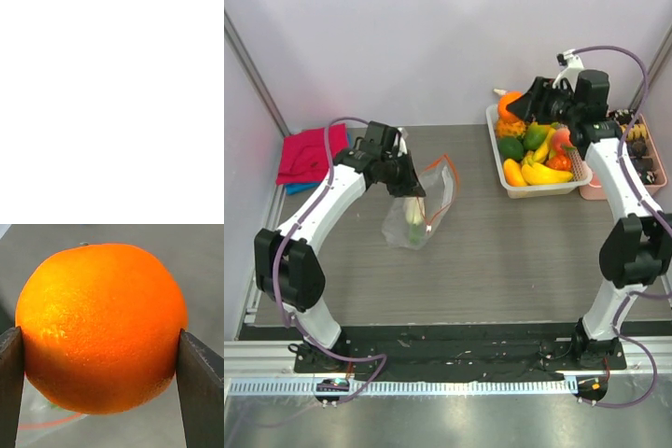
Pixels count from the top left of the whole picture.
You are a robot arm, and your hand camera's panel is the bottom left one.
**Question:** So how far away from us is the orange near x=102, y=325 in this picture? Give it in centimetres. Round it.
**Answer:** ~12 cm

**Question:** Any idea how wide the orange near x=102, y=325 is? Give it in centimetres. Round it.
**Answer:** ~6 cm

